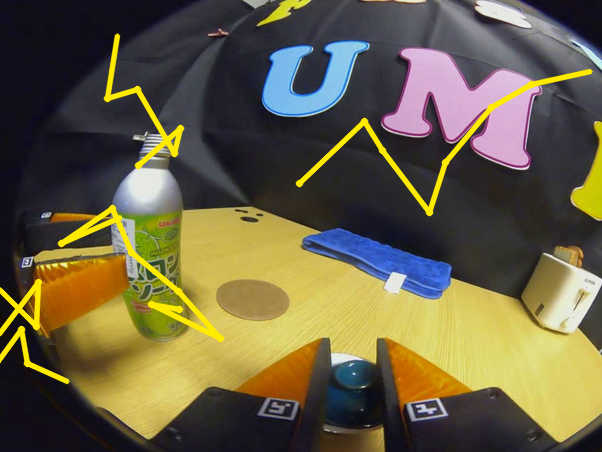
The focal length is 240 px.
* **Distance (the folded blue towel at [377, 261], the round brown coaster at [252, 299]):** 31 cm
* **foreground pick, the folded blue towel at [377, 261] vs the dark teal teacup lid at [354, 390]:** the dark teal teacup lid
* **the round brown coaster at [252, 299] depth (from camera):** 29 cm
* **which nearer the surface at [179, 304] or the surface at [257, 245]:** the surface at [179, 304]
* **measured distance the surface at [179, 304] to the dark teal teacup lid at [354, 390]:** 18 cm
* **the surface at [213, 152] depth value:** 87 cm
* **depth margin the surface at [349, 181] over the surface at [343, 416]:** 52 cm
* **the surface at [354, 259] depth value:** 50 cm
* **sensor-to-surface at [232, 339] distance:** 20 cm
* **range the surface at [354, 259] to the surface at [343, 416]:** 43 cm
